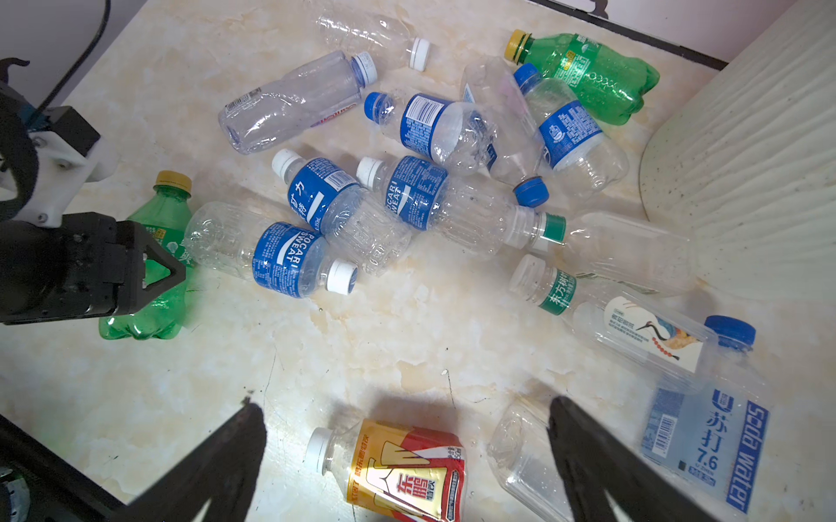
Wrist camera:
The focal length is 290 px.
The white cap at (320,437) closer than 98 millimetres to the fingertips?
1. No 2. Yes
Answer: 1
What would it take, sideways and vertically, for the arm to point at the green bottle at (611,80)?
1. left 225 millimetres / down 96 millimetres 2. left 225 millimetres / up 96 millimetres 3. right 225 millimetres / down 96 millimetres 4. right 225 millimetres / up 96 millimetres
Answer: 4
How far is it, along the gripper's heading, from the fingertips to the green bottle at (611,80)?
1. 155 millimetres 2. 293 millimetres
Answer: 2
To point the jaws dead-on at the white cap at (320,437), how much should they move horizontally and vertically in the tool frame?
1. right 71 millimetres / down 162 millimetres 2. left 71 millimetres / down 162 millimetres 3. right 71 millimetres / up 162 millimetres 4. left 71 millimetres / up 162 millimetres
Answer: 2
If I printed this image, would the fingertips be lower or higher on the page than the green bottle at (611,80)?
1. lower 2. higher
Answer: 1
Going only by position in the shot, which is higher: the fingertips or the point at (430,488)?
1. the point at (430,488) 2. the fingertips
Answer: 2
